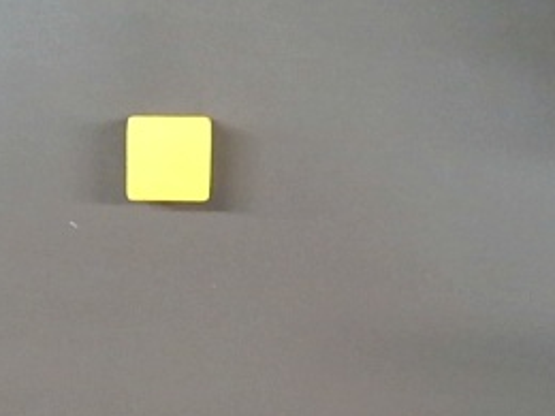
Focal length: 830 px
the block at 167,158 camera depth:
493mm
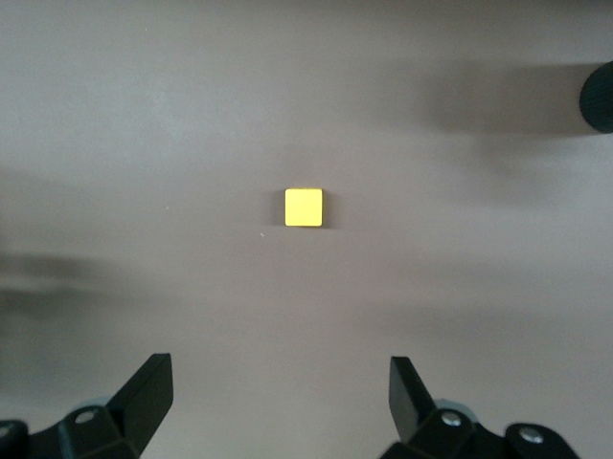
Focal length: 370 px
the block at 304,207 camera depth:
500mm
